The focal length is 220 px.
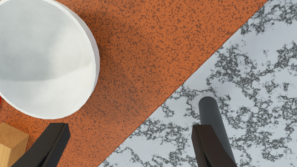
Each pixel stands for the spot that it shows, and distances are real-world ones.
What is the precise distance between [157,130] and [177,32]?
0.98 meters

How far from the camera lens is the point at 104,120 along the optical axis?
29.9cm

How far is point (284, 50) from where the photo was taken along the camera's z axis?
0.93 meters

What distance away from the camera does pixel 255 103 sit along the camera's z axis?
103.1 centimetres

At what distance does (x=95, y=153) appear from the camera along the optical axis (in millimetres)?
320

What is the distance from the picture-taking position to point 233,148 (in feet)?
3.70

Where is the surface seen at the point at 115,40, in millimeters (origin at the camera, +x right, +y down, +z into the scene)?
(-40, -52, 259)

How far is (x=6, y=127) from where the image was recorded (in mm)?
324

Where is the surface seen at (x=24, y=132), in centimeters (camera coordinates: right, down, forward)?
(-18.9, 7.4, 33.0)

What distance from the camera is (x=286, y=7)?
880 mm

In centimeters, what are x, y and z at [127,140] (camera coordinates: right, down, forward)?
(-12.2, 31.9, 122.2)

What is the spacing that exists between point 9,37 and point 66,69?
73 millimetres

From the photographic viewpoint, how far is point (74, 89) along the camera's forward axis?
0.27m

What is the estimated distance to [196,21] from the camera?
23.7 cm

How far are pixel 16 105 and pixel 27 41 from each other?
7.9cm

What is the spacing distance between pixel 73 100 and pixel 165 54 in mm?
124
